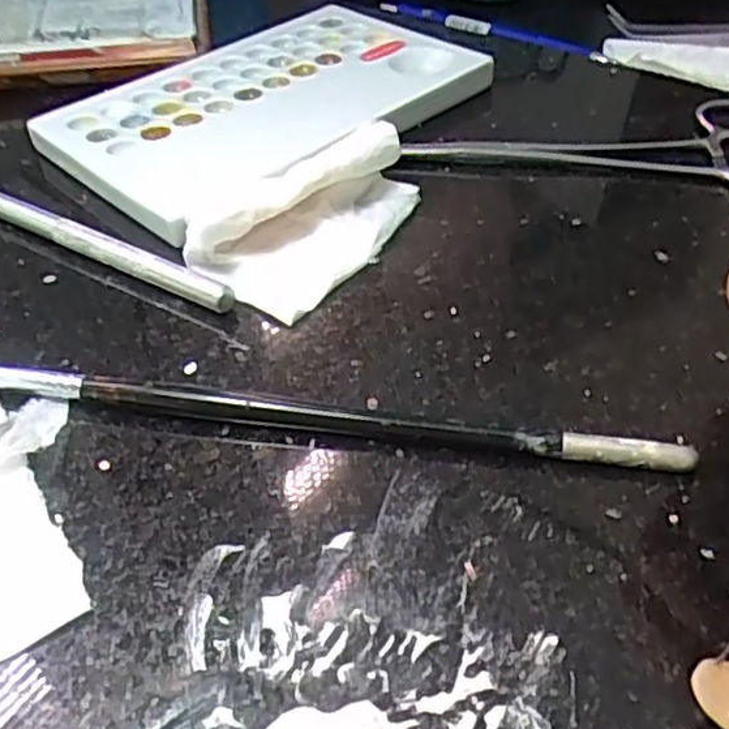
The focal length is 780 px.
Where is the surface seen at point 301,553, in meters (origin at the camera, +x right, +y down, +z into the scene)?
(-0.013, 0.039, 0.160)

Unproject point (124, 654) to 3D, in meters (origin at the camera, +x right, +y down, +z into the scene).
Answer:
(-0.045, 0.054, 0.145)

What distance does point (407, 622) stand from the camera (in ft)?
0.488

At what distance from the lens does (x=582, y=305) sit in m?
0.214

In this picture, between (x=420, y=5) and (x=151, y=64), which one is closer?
(x=151, y=64)

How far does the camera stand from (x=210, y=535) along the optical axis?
16.5 centimetres

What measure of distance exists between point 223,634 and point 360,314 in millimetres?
96

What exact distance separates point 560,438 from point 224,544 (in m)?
0.076

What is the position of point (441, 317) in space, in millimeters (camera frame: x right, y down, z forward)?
(21, -13, 211)

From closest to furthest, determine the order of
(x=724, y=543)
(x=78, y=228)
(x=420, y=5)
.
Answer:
(x=724, y=543) < (x=78, y=228) < (x=420, y=5)

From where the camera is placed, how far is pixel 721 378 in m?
0.193

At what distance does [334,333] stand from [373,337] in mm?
10

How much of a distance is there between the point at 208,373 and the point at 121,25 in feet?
0.713

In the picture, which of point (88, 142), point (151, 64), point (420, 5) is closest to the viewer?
point (88, 142)

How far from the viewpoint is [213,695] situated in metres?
0.140

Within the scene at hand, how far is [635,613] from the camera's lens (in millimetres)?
149

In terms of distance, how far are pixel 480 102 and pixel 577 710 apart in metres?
0.241

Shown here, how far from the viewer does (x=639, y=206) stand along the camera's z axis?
250 millimetres

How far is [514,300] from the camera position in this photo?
21.6 cm

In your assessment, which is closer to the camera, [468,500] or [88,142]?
[468,500]

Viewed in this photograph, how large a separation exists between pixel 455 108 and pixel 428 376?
5.91 inches

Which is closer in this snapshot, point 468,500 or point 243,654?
point 243,654

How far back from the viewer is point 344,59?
314 millimetres
